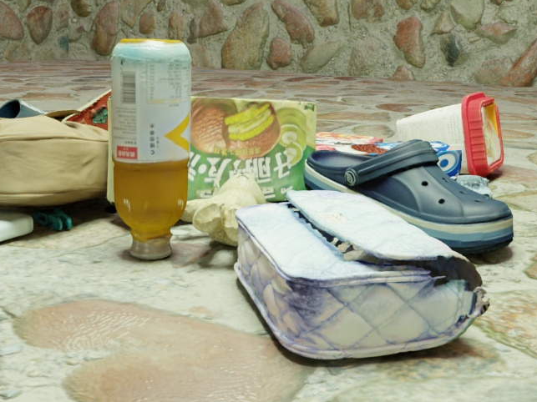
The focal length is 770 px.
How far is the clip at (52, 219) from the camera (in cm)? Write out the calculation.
Edge pixels: (34, 221), (71, 218)
Physical size ≈ 3.7 cm
Size in pixels = √((71 − 34)² + (221 − 218)²) = 37 px
Distance from the camera = focal length × physical size / size in pixels = 770 × 3.7 / 37 = 77.0 cm
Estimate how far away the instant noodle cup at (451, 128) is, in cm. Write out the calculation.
Edge pixels: (395, 134), (502, 134)
Physical size ≈ 15.0 cm
Size in pixels = 502 − 395 = 107 px
Distance from the camera = focal length × physical size / size in pixels = 770 × 15.0 / 107 = 107.9 cm
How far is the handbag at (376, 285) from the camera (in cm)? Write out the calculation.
Edge pixels: (236, 274), (480, 276)
Physical size ≈ 17.9 cm
Size in pixels = √((480 − 236)² + (276 − 274)²) = 244 px
Distance from the camera = focal length × physical size / size in pixels = 770 × 17.9 / 244 = 56.5 cm
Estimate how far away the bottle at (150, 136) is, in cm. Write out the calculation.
Edge pixels: (149, 39), (149, 260)
Physical size ≈ 19.2 cm
Size in pixels = 260 − 39 = 221 px
Distance from the camera = focal length × physical size / size in pixels = 770 × 19.2 / 221 = 66.9 cm
